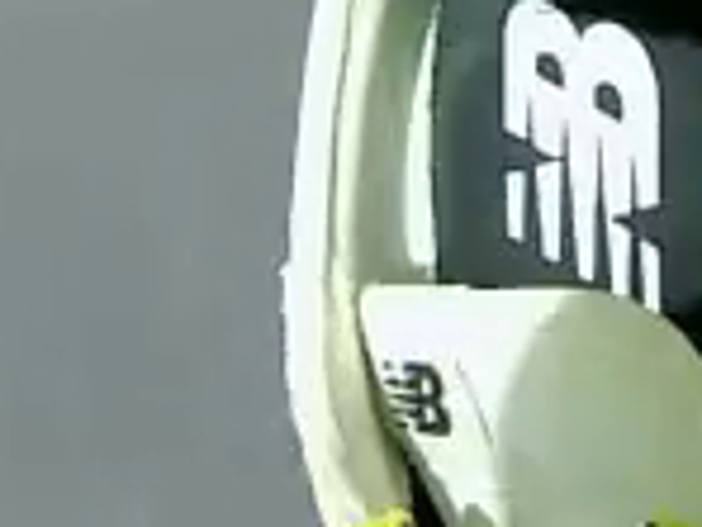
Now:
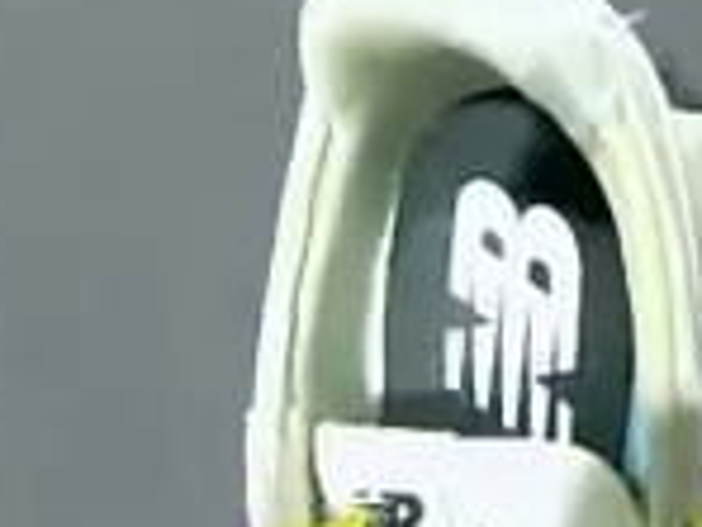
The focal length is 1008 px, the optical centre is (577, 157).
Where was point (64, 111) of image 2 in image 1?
[34, 1]
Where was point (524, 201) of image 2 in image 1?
[584, 18]
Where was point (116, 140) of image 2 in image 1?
[95, 24]
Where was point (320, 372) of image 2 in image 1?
[364, 224]
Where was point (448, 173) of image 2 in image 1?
out of view
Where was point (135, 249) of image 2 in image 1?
[123, 141]
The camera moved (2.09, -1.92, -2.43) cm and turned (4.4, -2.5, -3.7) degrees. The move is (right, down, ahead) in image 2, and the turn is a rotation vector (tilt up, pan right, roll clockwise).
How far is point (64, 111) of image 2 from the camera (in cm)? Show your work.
Same point in image 1: (34, 1)
Lens distortion: too large to triangulate
Estimated depth ~ 28.1 cm
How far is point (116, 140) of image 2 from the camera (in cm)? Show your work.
Same point in image 1: (95, 24)
Lens distortion: too large to triangulate
Estimated depth ~ 27.7 cm
